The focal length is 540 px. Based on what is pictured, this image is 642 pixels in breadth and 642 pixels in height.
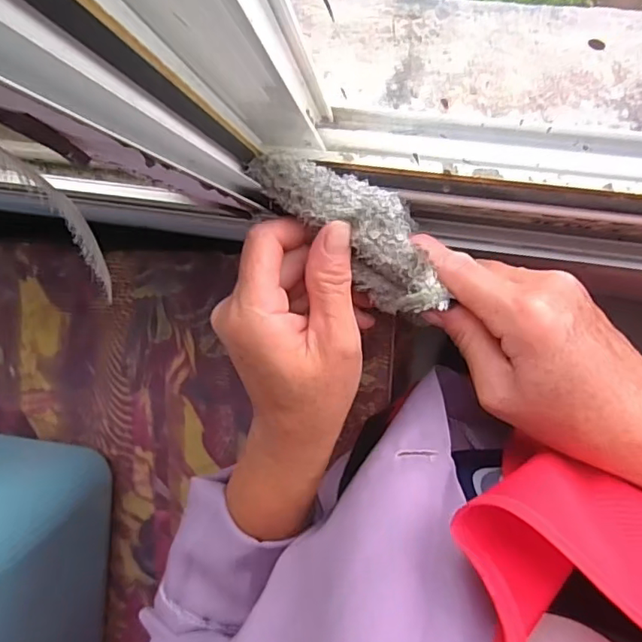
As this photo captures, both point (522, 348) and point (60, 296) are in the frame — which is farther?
point (60, 296)

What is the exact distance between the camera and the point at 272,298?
24.5 centimetres

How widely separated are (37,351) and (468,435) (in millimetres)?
567

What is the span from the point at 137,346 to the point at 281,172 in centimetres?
48.1

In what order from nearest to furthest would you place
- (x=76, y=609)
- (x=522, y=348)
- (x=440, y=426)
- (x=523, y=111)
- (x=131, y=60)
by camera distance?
(x=131, y=60), (x=522, y=348), (x=440, y=426), (x=523, y=111), (x=76, y=609)

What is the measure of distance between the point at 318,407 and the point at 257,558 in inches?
4.15

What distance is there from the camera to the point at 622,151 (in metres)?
0.309

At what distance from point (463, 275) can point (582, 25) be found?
0.198 meters

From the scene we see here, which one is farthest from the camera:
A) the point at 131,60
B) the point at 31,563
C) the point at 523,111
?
the point at 31,563

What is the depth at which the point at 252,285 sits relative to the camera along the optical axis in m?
0.243

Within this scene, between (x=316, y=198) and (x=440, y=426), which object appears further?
(x=440, y=426)

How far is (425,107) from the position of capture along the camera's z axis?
325 millimetres

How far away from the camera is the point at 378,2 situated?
331 millimetres

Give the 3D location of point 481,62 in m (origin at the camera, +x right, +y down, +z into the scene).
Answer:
(0.099, -0.160, 0.321)

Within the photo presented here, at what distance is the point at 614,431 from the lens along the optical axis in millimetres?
224

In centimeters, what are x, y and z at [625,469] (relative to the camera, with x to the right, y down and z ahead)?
(12.9, 6.3, 22.9)

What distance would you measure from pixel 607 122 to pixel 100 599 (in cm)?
69.7

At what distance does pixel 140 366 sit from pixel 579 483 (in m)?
0.544

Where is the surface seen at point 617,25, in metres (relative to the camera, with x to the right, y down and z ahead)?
(0.178, -0.178, 0.312)

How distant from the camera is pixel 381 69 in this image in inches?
12.99

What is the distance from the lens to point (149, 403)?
0.669 metres

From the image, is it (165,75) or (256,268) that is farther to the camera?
(256,268)

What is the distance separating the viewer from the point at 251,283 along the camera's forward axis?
0.243 metres
